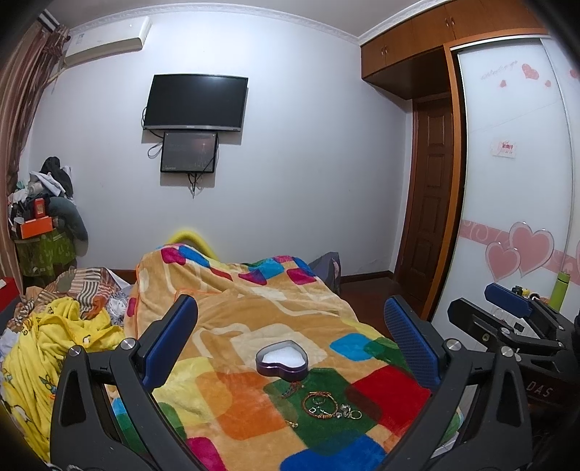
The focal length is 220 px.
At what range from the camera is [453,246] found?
3.447ft

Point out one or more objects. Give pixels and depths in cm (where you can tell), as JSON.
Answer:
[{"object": "plush blanket", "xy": [225, 319], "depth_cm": 51.0}, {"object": "crumpled yellow cloth", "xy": [44, 348]}, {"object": "purple heart-shaped box", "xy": [282, 361], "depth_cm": 37.9}, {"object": "beaded bracelet", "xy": [319, 405]}, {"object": "small chain", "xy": [290, 390]}]

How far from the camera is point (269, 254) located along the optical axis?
1.812m

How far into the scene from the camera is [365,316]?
1618mm

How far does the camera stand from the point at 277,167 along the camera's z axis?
1.658 metres

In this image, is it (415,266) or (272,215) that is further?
(415,266)

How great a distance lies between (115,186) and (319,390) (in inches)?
68.72

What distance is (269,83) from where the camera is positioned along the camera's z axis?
4.785 feet

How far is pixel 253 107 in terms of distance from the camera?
147.4cm

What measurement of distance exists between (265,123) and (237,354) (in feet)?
5.147

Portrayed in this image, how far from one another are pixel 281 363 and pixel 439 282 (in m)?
1.180

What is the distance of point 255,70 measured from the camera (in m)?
1.389

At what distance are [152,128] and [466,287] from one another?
7.287ft

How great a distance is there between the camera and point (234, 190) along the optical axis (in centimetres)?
158.9

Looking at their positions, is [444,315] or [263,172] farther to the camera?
[263,172]

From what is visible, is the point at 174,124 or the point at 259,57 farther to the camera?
the point at 259,57

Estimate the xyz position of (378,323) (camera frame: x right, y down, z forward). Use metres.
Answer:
(0.675, 0.691, 1.514)

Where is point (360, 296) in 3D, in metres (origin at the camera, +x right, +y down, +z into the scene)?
(0.652, 0.580, 1.938)
